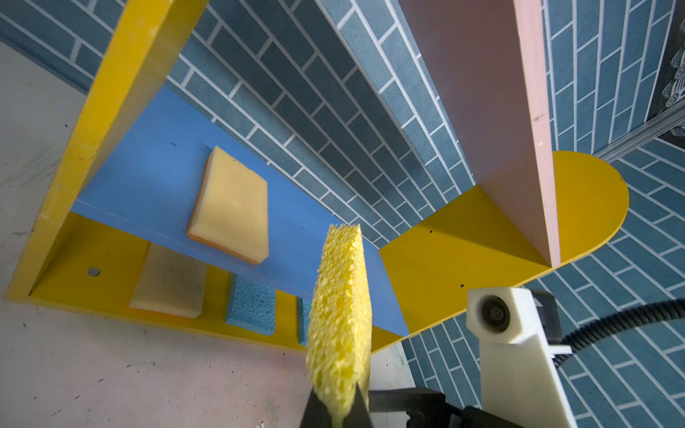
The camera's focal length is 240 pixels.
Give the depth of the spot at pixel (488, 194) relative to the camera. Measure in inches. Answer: 18.2 inches.
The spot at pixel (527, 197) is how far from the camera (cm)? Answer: 28.9 centimetres.
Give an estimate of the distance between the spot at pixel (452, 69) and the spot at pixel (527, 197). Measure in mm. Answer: 166 millimetres.
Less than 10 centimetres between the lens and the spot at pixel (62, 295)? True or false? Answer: False.
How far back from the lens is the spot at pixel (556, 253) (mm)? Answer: 339 millimetres.
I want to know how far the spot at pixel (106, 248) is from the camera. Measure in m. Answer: 0.271 metres.
